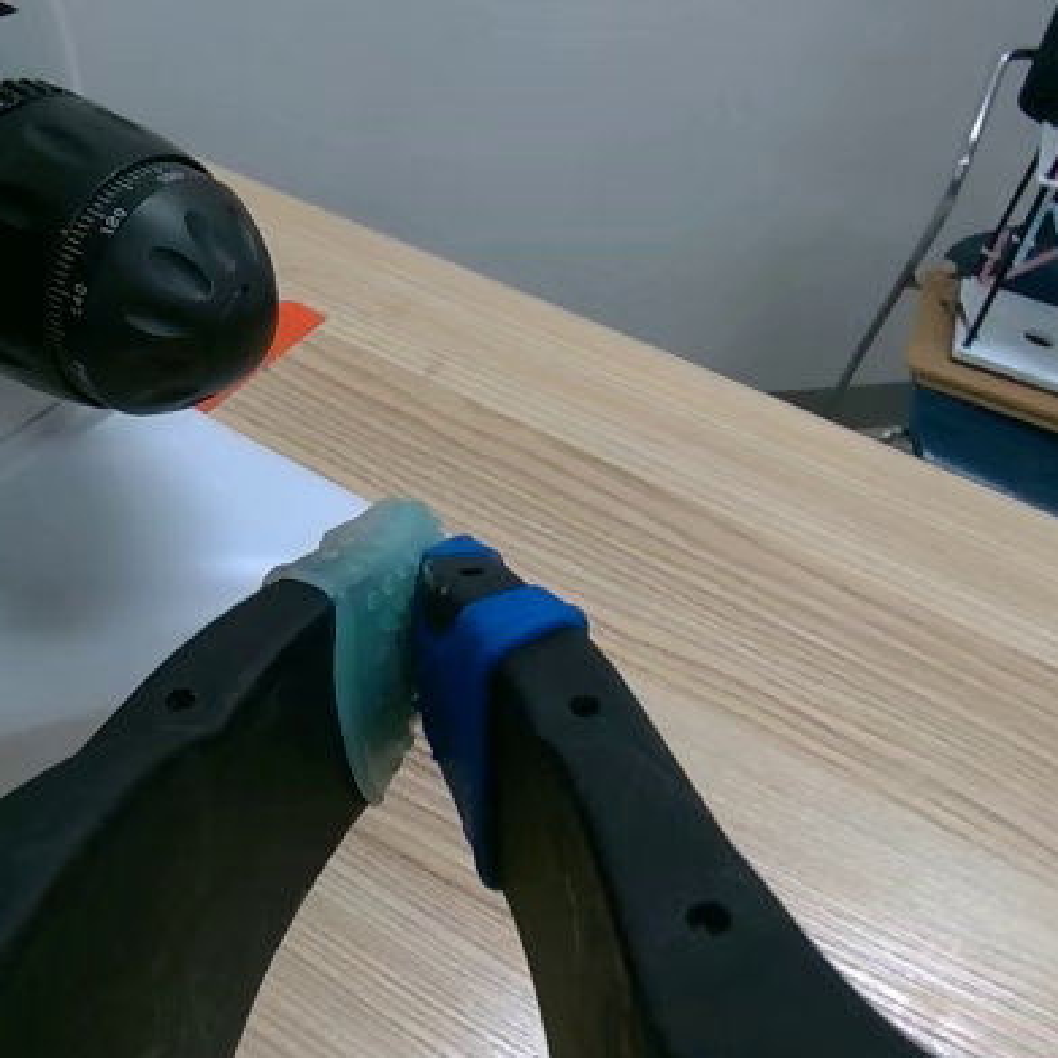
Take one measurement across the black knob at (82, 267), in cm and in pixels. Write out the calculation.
Physical size ≈ 5.2 cm
Edge pixels: (25, 382), (151, 130)
Size in pixels = √((151 − 25)² + (382 − 130)²) = 282 px
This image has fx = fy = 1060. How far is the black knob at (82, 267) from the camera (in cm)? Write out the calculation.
Distance = focal length × physical size ÷ size in pixels = 1060 × 5.2 ÷ 282 = 19.5 cm
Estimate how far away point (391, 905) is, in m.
0.255
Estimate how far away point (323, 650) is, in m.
0.108
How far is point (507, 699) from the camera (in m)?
0.097
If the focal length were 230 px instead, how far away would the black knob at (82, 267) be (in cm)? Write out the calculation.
Distance = focal length × physical size ÷ size in pixels = 230 × 5.2 ÷ 282 = 4.2 cm
